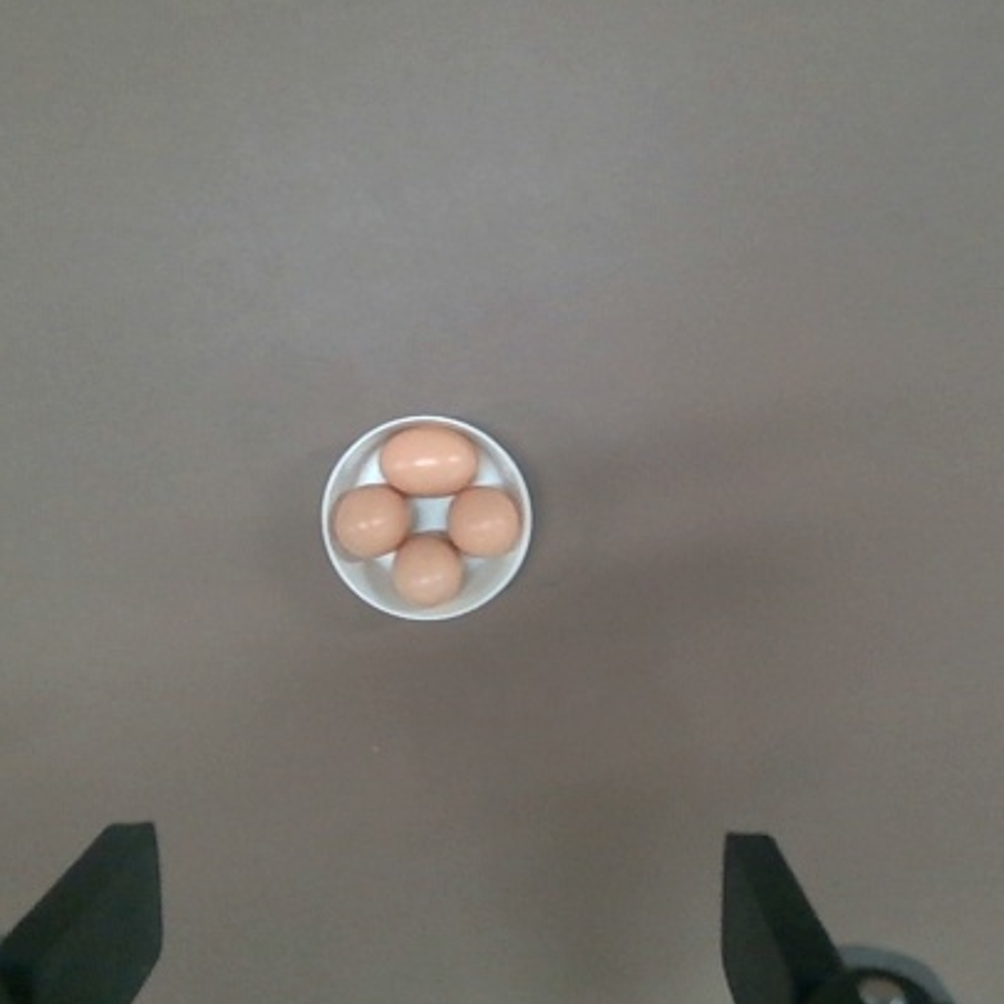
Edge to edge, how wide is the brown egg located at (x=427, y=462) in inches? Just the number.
2.2
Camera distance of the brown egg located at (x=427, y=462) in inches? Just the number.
21.4
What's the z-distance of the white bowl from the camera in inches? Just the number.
22.2
